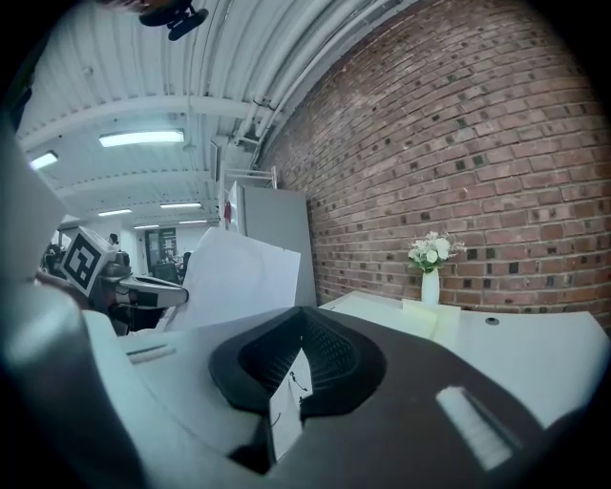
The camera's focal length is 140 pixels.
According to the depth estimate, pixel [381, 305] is 0.64 m from the camera.
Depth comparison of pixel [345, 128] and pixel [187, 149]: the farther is pixel [187, 149].
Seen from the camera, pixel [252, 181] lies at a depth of 1.55 m.
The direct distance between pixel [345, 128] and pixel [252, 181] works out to 1.15 m.
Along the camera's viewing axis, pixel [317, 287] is 1.24 m out.
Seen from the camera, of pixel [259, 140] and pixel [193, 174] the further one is pixel [193, 174].
